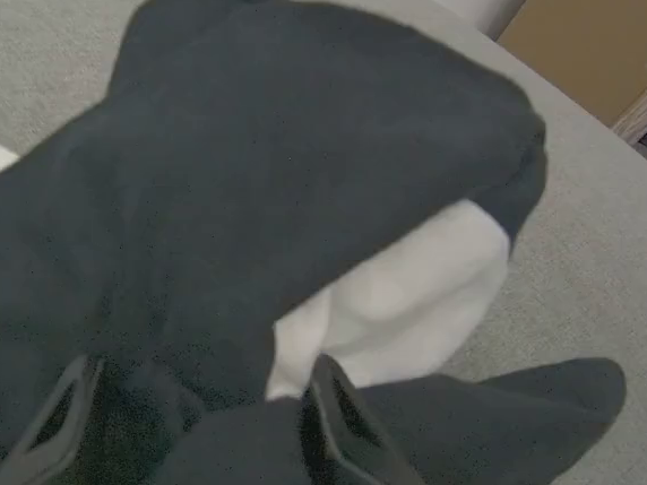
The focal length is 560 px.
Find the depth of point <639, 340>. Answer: Around 30.7 centimeters.
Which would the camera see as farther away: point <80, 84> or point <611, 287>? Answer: Point <611, 287>.
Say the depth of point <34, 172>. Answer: Around 13.9 centimeters.
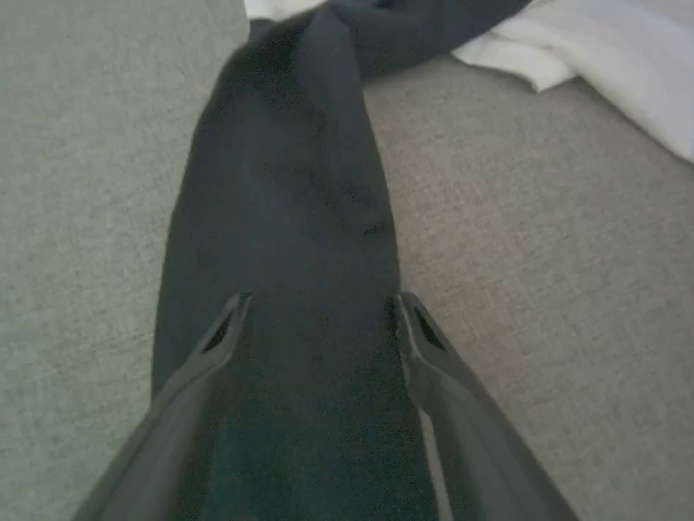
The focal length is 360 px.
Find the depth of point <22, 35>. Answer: Around 15.9 centimeters.
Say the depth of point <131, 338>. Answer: Around 11.0 centimeters.
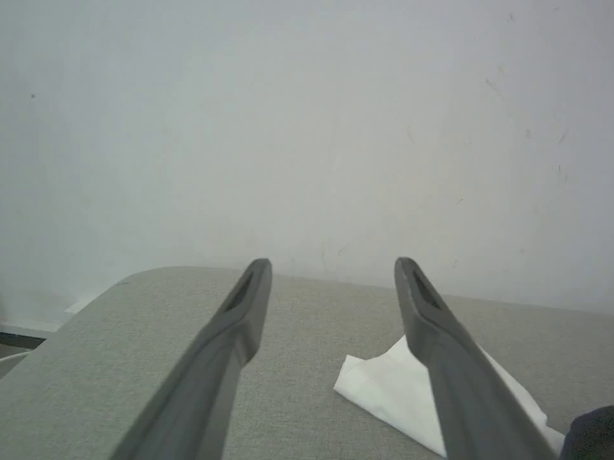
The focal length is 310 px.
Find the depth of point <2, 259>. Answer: Around 72.2 centimeters.
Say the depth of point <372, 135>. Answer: Around 52.3 centimeters.
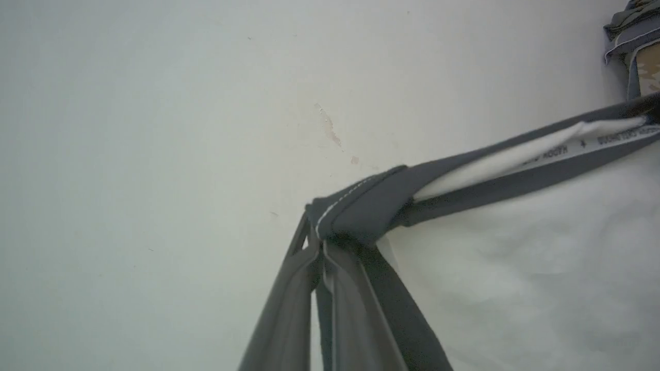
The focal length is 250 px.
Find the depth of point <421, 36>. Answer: Around 57.3 centimeters.
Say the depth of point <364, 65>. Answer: Around 55.2 centimeters.
